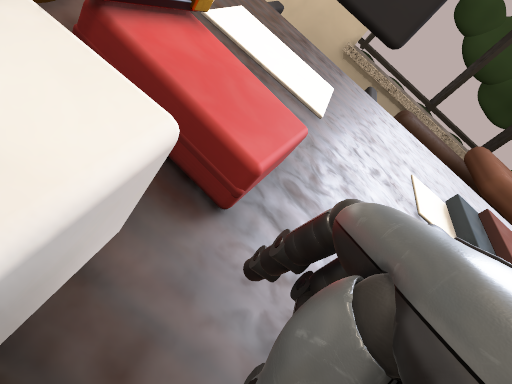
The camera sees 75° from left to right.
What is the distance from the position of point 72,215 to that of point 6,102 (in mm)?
35

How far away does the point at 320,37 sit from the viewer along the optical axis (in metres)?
2.565

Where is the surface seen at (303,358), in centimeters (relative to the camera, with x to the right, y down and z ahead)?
(1.2, 4.2, 8.3)

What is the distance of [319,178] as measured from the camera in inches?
17.46

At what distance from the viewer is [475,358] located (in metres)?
0.054

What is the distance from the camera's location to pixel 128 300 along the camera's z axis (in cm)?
19.6

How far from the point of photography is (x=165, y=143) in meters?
0.120

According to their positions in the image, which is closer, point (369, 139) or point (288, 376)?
point (288, 376)

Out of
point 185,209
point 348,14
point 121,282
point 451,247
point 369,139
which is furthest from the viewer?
point 348,14

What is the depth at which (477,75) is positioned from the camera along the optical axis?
2.998 meters

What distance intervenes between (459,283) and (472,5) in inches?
140.21

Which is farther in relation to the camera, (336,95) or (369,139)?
(336,95)

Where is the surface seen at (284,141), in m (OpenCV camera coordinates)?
(0.027, -0.047, 0.309)

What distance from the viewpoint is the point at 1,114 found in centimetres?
8.4

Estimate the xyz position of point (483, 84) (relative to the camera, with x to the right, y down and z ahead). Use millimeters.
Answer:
(2080, -983, 3038)

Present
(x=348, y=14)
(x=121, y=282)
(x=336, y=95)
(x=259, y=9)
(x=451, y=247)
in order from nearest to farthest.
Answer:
(x=451, y=247), (x=121, y=282), (x=336, y=95), (x=259, y=9), (x=348, y=14)

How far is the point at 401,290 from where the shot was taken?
7.5cm

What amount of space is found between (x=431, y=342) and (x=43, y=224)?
0.277 feet

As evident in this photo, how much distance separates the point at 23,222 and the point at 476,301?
3.63 inches

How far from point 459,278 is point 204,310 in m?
0.183

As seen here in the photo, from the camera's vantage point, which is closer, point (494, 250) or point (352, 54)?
point (494, 250)

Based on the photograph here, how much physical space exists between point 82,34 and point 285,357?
29.6 centimetres

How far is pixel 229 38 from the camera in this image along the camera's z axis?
56.0 centimetres
